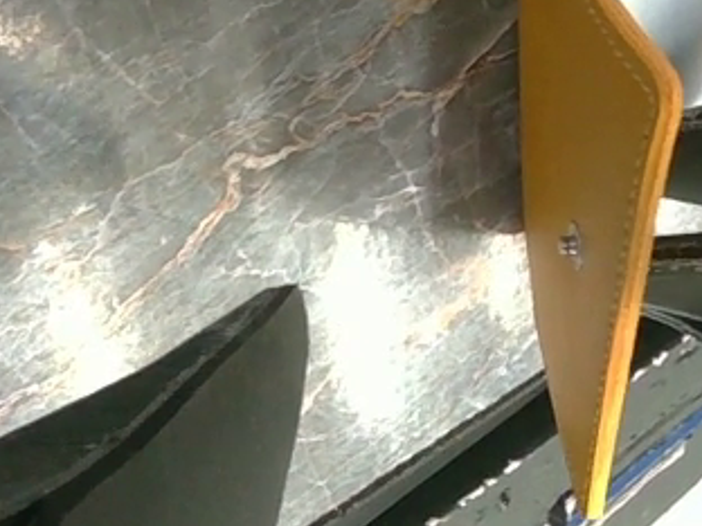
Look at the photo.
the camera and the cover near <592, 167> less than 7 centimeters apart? no
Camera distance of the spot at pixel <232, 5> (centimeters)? 16.0 centimeters
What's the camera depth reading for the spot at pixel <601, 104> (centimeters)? 15.1 centimeters
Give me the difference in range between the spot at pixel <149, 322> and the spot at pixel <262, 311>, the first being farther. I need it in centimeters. 5.5 centimeters
